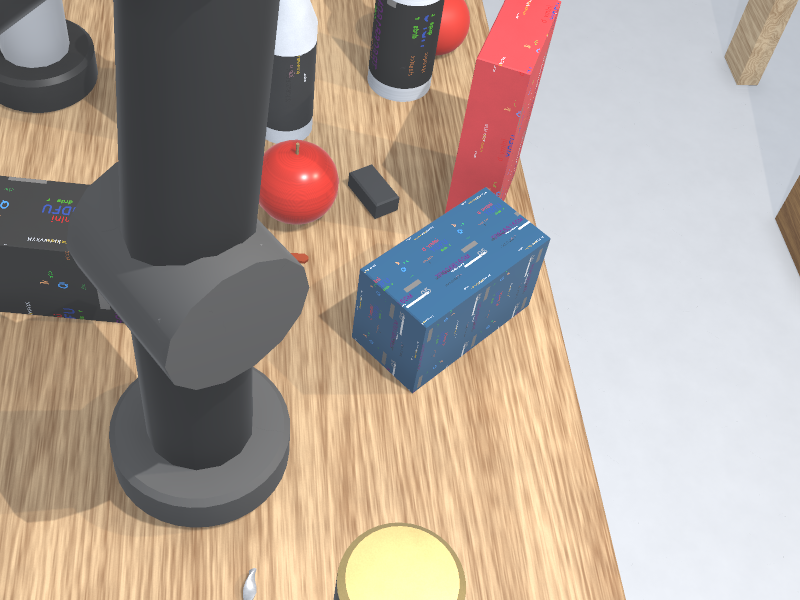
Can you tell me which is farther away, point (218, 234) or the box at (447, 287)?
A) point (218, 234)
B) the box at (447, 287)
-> B) the box at (447, 287)
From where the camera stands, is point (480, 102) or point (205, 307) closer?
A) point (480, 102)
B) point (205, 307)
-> B) point (205, 307)
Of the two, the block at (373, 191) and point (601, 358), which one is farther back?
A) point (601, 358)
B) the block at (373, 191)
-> A) point (601, 358)
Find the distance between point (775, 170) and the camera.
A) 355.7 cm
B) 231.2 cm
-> B) 231.2 cm
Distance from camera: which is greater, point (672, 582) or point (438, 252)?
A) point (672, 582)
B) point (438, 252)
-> A) point (672, 582)
